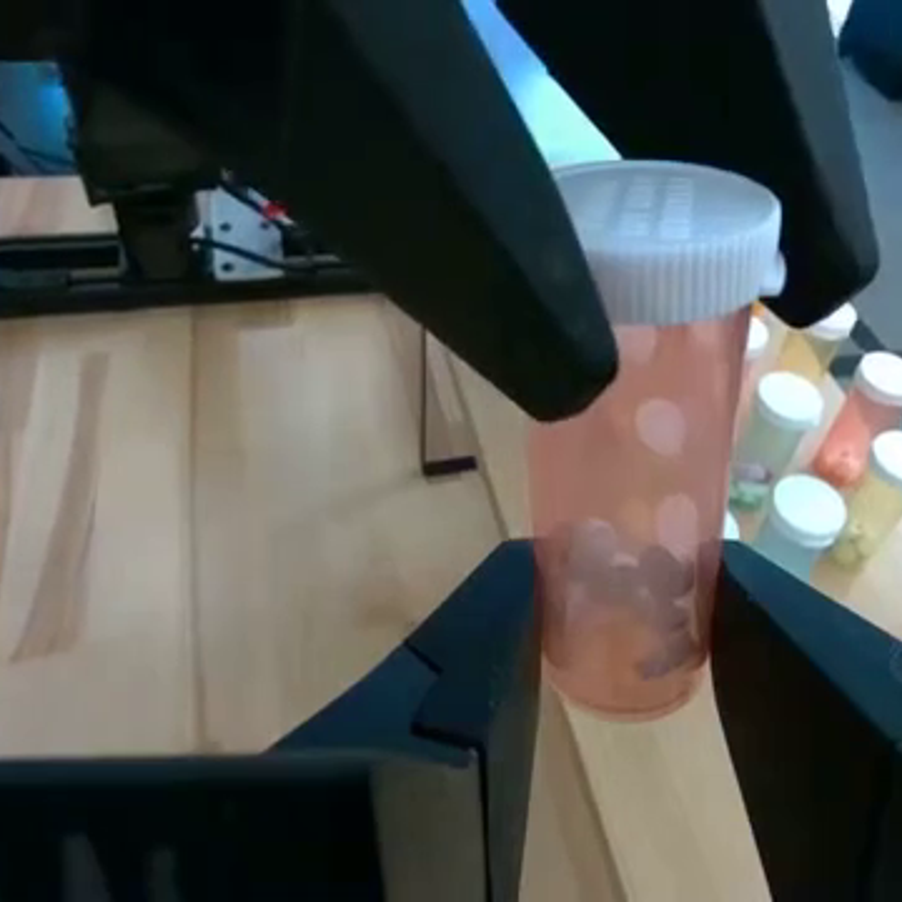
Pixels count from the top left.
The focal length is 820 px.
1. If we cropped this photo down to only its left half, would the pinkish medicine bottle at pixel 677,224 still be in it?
No.
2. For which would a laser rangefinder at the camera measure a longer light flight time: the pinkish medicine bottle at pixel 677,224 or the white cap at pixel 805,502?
The white cap.
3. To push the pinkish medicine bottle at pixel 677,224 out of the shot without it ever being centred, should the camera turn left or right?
Left.
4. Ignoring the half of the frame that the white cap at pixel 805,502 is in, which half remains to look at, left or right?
Left.
